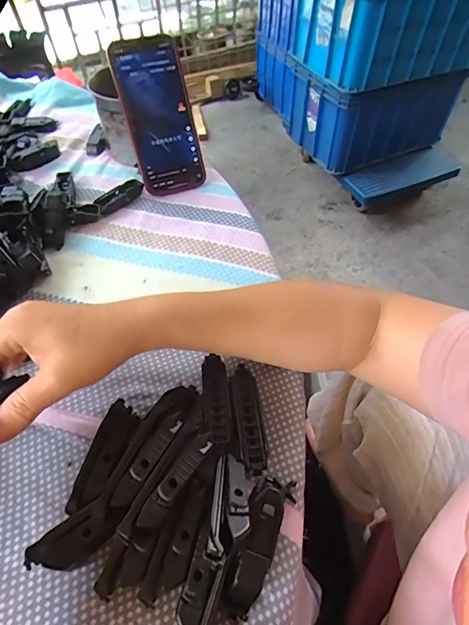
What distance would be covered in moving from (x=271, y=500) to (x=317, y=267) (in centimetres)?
133.3

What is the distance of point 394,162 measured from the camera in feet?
5.328

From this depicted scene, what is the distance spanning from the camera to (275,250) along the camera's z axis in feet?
5.302

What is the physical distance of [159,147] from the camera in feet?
1.490

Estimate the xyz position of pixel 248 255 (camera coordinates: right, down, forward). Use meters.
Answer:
(0.014, -0.061, 0.407)

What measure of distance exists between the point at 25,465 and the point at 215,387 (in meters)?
0.150

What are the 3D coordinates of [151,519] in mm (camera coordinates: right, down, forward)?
(-49, 123, 226)

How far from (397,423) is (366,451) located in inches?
2.32

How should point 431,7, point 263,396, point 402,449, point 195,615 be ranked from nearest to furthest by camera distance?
point 195,615, point 263,396, point 402,449, point 431,7

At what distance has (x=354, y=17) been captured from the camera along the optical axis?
1.250 meters

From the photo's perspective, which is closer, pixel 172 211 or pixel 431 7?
pixel 172 211

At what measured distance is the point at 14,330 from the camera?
229 millimetres

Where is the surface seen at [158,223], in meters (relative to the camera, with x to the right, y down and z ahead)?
(-0.087, -0.102, 0.440)

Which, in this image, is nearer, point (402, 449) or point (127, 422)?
point (127, 422)

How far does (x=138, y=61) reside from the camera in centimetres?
41.9

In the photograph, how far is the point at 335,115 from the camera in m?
1.493

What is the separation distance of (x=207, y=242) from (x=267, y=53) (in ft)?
7.900

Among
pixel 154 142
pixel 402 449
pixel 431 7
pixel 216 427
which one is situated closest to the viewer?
pixel 216 427

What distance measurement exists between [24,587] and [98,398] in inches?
4.98

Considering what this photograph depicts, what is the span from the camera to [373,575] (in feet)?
1.821

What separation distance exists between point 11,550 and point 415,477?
0.365 m

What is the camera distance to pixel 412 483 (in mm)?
400

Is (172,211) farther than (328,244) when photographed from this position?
No
